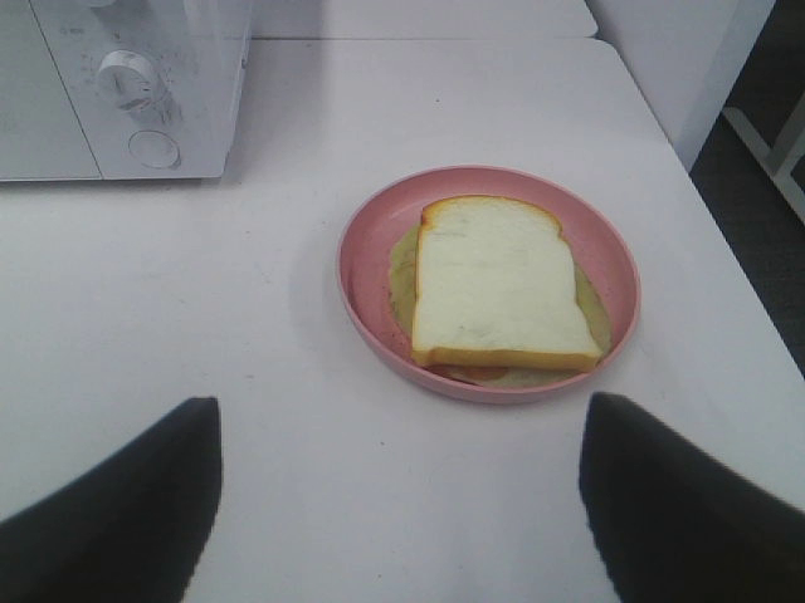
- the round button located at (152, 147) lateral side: left
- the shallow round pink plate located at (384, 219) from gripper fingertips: 373 millimetres
